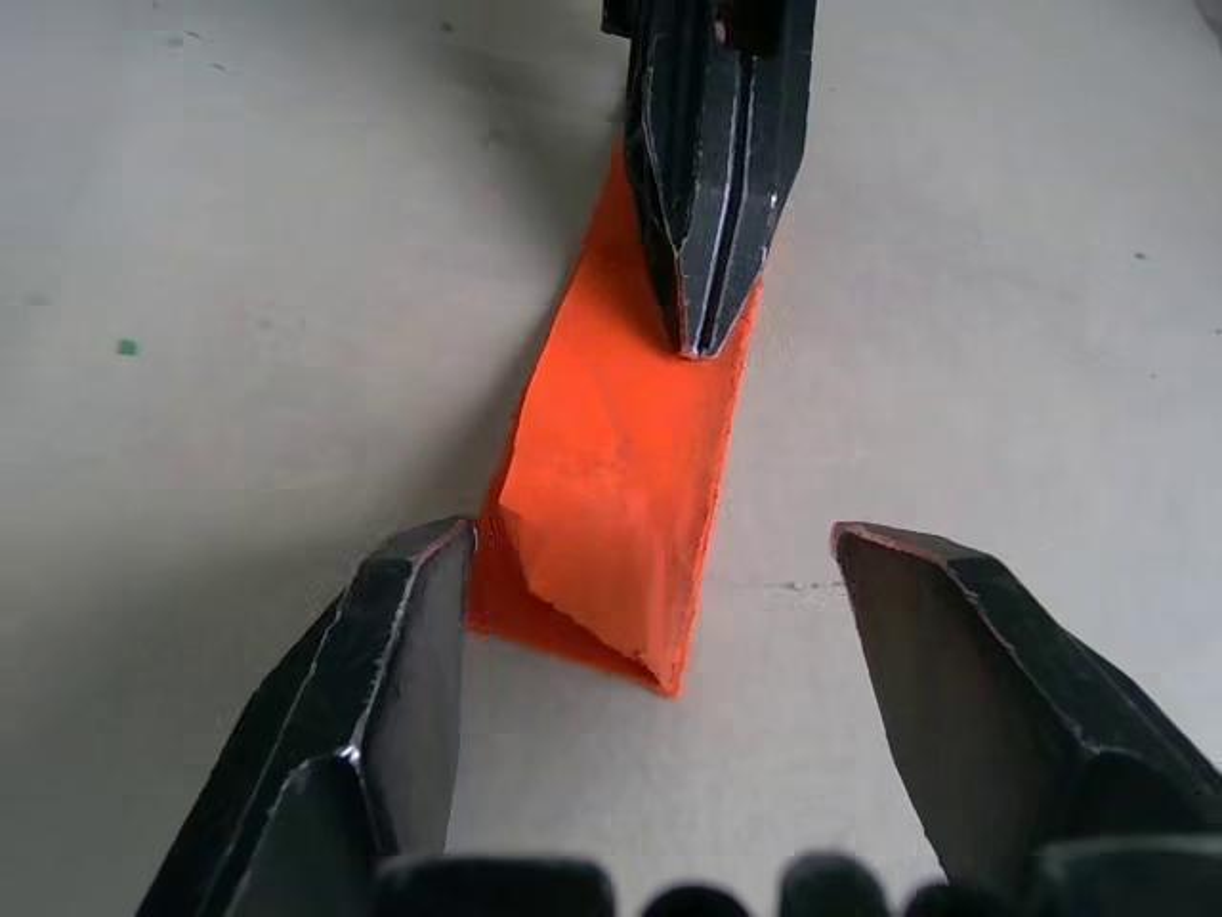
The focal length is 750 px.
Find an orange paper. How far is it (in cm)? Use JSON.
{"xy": [596, 520], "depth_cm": 11.5}
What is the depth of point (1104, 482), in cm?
16.7
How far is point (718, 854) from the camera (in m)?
0.10
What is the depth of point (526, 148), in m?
0.16
